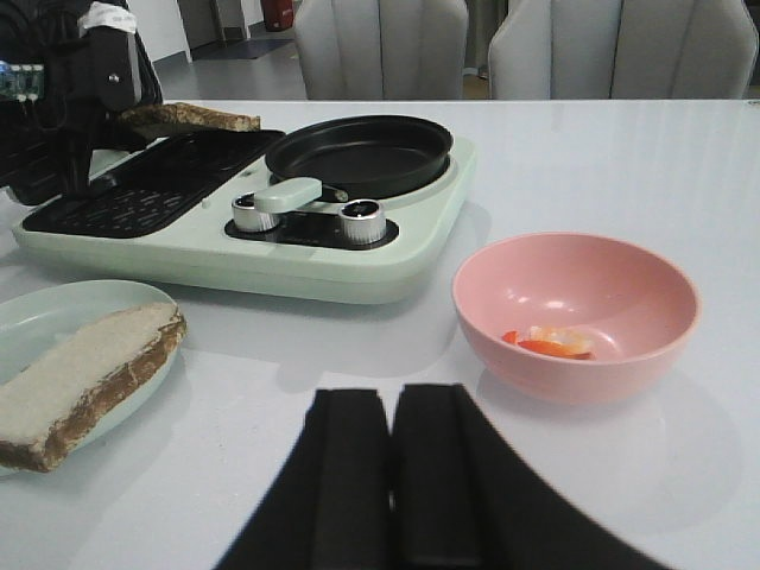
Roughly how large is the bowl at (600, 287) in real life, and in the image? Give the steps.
Real span: about 12.0 cm
Opposite edges: (460, 318), (697, 318)
Span in pixels = 697 - 460 = 237 px
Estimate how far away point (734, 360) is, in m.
0.356
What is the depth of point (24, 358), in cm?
41.5
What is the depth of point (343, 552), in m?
0.070
